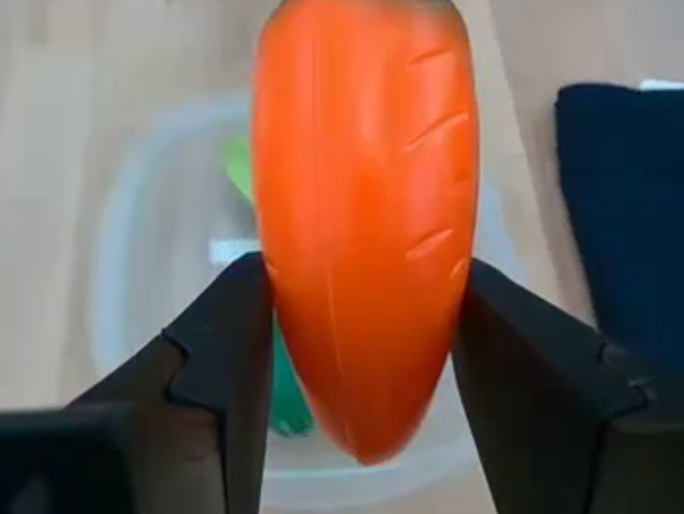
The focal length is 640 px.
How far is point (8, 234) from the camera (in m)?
0.303
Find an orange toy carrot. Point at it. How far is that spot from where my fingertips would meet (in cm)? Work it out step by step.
Where the fingertips would meet: at (375, 292), depth ≈ 11.0 cm
Orange toy carrot: at (364, 105), depth ≈ 8.8 cm
Forward = object depth − fingertip depth = 8.8 − 11.0 = -2.2 cm
Right of the fingertips ≈ -0.3 cm
Down from the fingertips ≈ -2.9 cm
Total distance = √(forward² + right² + down²) = √((-2.2)² + (-0.3)² + (-2.9)²) = 3.7 cm
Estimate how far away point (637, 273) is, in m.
0.314
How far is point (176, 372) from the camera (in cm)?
6.7
